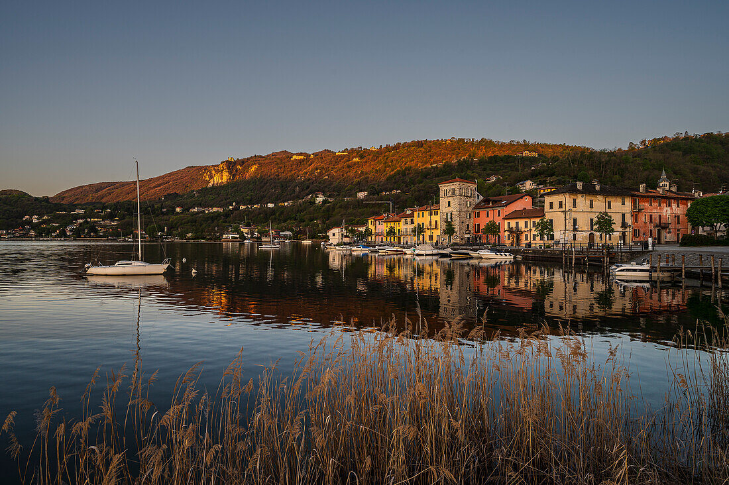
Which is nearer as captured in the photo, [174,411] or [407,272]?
[174,411]

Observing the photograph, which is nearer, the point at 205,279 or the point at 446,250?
the point at 205,279

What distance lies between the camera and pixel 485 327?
18438mm

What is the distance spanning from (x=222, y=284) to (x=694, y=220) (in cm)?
7060

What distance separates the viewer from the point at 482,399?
23.2ft

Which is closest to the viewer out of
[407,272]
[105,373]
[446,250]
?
[105,373]

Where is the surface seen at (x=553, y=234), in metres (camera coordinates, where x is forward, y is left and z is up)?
(75.88, -32.39, 1.42)

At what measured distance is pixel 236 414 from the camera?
5.91m

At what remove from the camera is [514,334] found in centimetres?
1725

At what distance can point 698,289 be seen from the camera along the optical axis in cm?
3209

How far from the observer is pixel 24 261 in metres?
61.8

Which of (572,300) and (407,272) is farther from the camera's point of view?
(407,272)

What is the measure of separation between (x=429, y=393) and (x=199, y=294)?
26.8 meters

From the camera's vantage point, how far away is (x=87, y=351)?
48.6 ft

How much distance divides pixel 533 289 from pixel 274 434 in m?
30.0

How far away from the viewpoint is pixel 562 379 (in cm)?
966

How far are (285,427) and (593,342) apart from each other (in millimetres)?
13079

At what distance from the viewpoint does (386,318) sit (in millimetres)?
21234

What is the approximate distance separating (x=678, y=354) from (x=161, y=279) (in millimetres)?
38036

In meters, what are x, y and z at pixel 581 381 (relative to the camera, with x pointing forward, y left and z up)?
(6.98, -3.42, -2.20)

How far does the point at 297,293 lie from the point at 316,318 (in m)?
10.1

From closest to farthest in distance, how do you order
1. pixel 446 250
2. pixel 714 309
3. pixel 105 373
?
pixel 105 373
pixel 714 309
pixel 446 250

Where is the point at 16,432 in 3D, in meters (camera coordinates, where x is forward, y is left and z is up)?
(8.54, 6.70, -3.67)
